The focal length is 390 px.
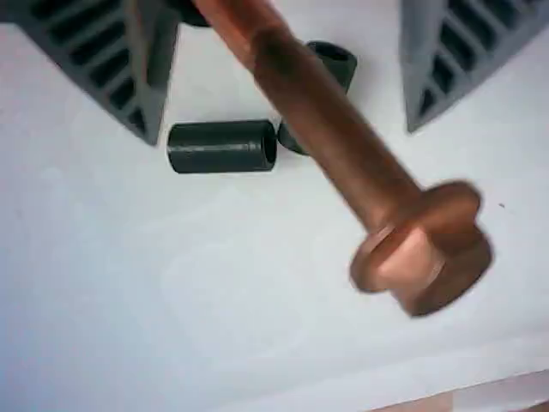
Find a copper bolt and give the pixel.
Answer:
[343,146]

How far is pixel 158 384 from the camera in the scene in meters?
0.23

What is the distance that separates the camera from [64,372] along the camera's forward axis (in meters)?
0.23

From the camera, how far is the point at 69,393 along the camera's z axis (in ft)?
0.74

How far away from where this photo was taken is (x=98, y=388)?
0.752ft

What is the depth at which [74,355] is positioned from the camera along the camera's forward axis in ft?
0.78

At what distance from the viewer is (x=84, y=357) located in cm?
23.7

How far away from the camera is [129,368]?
0.24 meters

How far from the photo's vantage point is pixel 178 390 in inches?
9.19

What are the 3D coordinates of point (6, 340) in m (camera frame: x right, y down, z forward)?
(-0.163, 0.082, 0.236)
